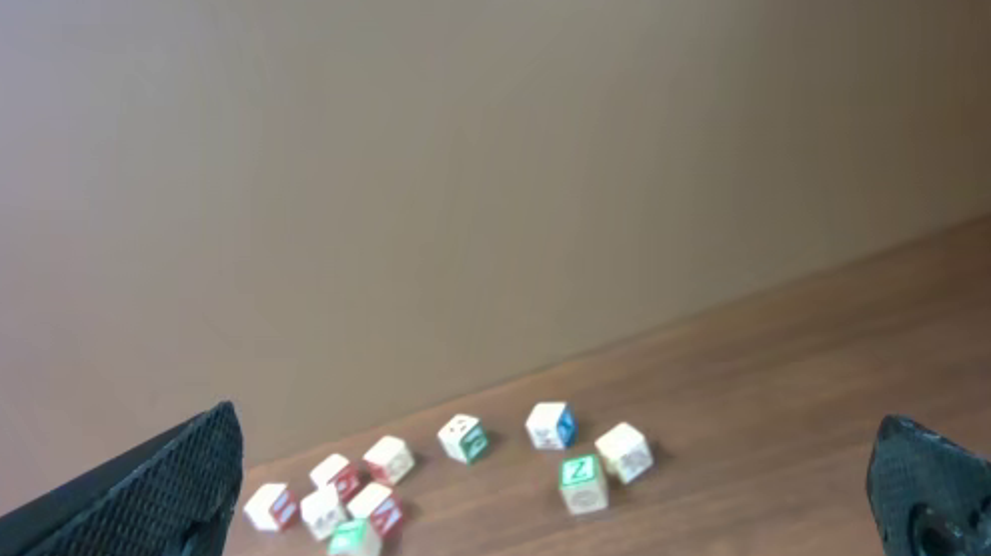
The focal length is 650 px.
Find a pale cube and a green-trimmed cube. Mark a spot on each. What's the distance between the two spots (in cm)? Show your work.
Pale cube: at (623, 447), depth ≈ 52.4 cm
Green-trimmed cube: at (583, 479), depth ≈ 50.5 cm
Offset across the image ≈ 3.8 cm
Depth offset = 52.4 − 50.5 = 1.9 cm
Total distance = √(offset across the image² + depth offset²) = √(3.8² + 1.9²) = 4.2 cm
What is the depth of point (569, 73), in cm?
62.6
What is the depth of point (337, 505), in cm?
58.0
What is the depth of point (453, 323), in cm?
70.2
